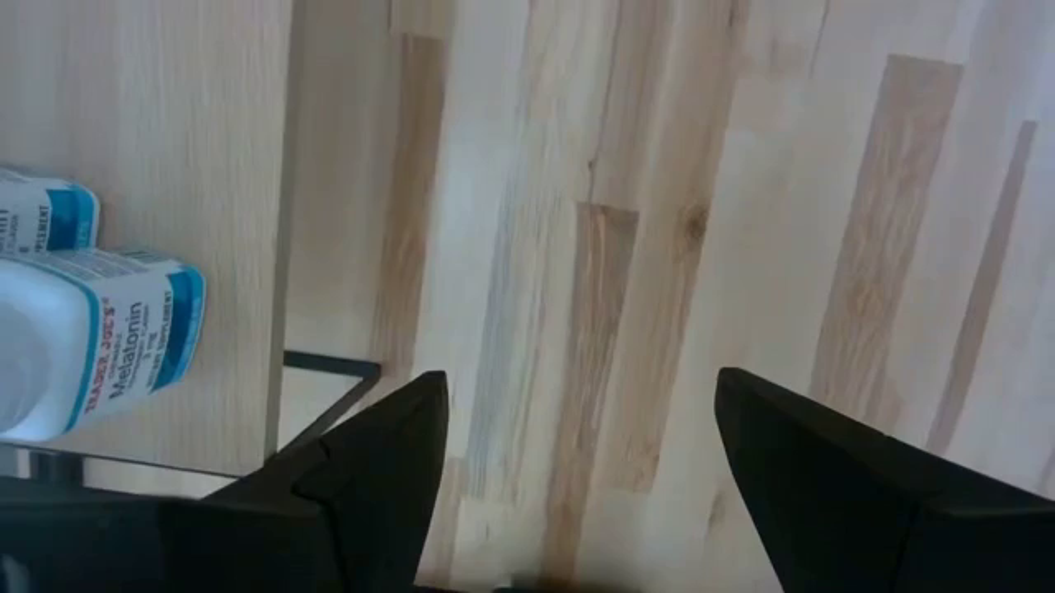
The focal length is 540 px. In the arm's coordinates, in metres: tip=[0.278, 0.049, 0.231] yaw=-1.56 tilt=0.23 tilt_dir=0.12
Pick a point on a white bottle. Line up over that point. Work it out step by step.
White bottle: pixel (101, 310)
Spot straight below the gripper: (559, 285)
Error right in the image ≈ -0.137 m
Error up in the image ≈ 0.011 m (measured in the arm's xy plane; from this camera angle, the point appears below the landing spot)
Image right, in the arm's axes = (cos(yaw), sin(yaw)) = (cos(-1.56), sin(-1.56)) = (0.011, -1.000)
Image up, in the arm's axes = (-sin(yaw), cos(yaw)) = (1.000, 0.011)
Move = error right · image right + error up · image up = -0.137 · (0.011, -1.000) + 0.011 · (1.000, 0.011) = (0.009, 0.137) m
Goal = tip + move = (0.278, 0.049) + (0.009, 0.137) = (0.287, 0.186) m
Distance to move = √(0.009² + 0.137²) = 0.137 m
Lined up before the move (within 0.02 m)? 0.137 ≥ 0.02, so no
